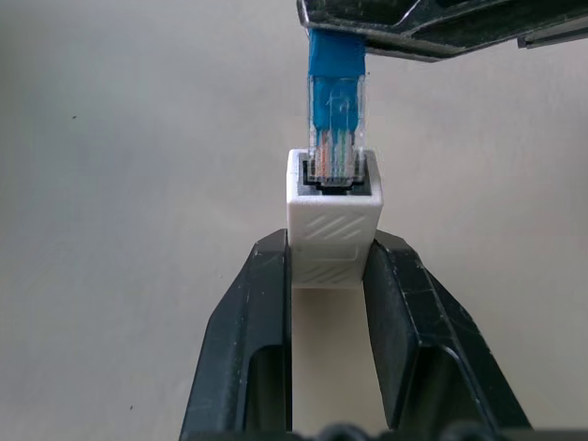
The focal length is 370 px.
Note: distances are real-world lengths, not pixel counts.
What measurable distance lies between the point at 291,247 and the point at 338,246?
11mm

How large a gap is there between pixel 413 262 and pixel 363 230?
13 millimetres

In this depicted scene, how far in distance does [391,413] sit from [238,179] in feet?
0.276

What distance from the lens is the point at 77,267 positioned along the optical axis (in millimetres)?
108

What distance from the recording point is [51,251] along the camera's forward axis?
0.110 meters

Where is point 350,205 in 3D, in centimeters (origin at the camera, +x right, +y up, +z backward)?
(1.2, 0.3, -7.9)

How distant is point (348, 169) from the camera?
7.9 cm

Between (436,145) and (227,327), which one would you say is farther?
(436,145)

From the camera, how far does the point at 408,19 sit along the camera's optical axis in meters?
0.066

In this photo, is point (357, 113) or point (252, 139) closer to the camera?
point (357, 113)

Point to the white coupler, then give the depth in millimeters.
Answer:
(332, 226), 82 millimeters

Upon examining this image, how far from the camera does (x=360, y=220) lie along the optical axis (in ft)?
0.266

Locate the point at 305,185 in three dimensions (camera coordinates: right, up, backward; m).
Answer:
(0.003, 0.008, -0.081)

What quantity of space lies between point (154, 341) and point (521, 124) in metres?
0.153

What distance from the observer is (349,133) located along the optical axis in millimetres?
77

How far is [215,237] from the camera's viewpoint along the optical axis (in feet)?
0.378

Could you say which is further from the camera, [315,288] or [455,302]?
[315,288]

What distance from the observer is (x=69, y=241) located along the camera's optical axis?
111mm
